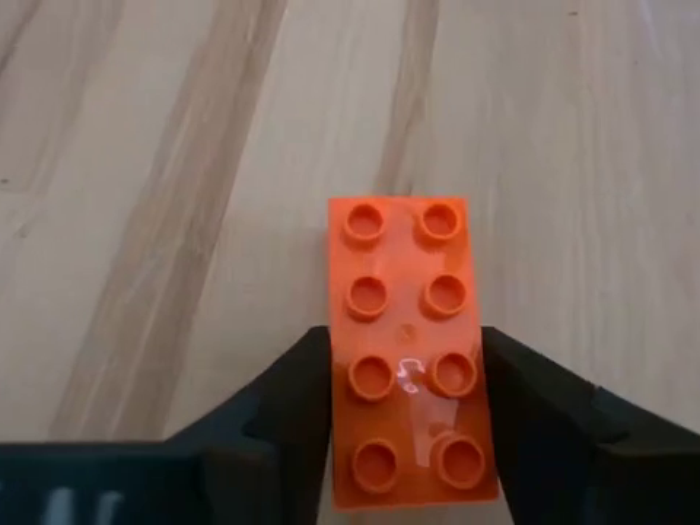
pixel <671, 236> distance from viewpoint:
130 mm.
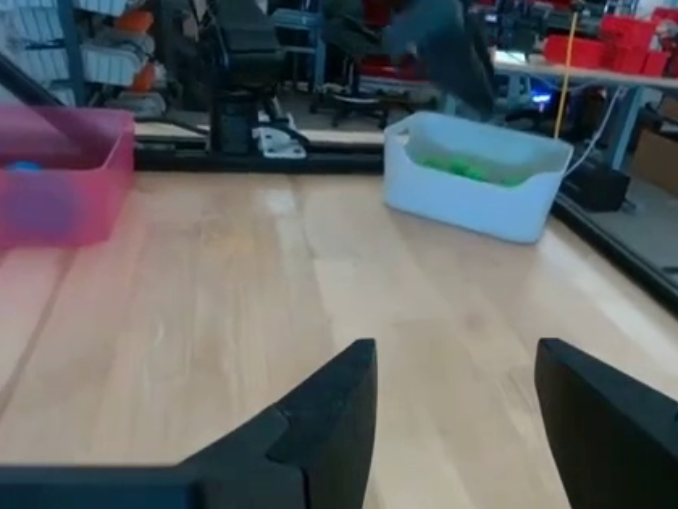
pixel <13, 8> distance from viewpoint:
2271 mm.
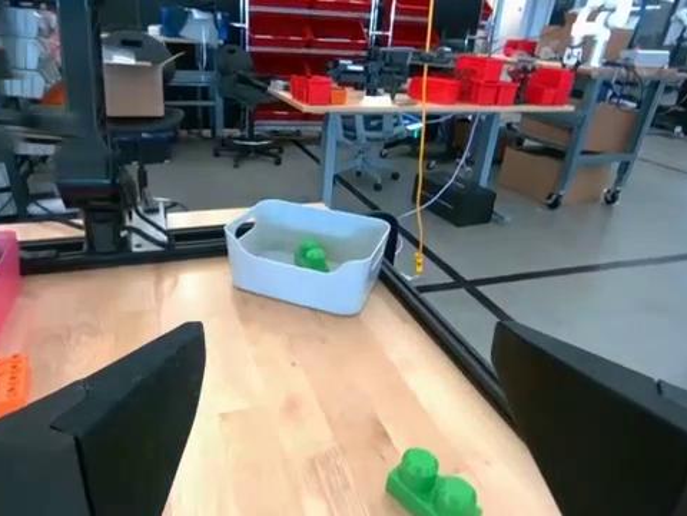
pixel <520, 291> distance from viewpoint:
2377 mm.
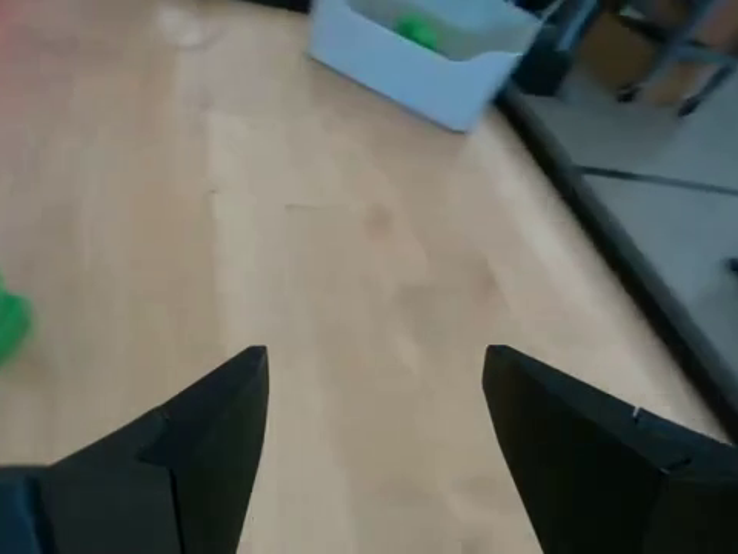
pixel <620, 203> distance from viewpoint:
2356 mm.
